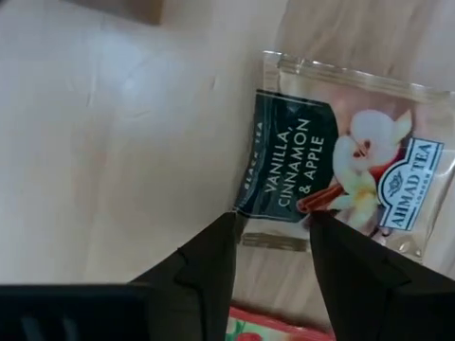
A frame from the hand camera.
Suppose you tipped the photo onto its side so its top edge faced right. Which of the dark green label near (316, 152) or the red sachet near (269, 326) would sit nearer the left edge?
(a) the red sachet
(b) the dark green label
a
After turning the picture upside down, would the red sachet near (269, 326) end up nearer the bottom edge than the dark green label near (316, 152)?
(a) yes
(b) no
b
